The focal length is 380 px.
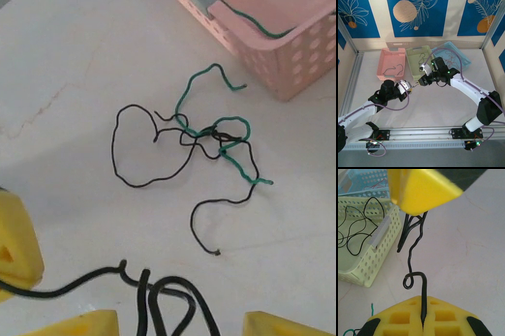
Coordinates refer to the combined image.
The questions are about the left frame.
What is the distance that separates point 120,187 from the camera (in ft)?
1.117

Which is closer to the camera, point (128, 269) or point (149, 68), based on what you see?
point (128, 269)

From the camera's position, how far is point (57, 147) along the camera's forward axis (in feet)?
1.266

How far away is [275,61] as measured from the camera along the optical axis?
0.844 feet

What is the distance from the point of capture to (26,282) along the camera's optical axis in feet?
0.452

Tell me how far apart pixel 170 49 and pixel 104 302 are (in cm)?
24.6

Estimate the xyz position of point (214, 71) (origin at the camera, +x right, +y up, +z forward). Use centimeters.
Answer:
(4.3, 8.7, 35.3)

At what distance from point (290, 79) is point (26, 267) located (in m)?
0.232

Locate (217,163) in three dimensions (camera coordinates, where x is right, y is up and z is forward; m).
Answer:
(0.041, 0.004, 0.316)

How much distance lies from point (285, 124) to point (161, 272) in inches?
6.09

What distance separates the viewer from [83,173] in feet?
1.186

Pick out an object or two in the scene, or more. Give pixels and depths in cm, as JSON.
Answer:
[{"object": "pink basket", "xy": [332, 26], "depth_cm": 25.8}, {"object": "table", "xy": [41, 66], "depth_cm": 44.3}]

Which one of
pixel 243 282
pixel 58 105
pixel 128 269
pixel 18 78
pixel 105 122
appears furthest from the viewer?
pixel 18 78

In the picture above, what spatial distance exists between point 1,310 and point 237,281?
0.703 feet

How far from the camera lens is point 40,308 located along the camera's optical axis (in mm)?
321

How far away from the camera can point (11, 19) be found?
0.499 metres

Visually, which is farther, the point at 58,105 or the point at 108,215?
the point at 58,105

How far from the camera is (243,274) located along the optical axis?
27.3cm
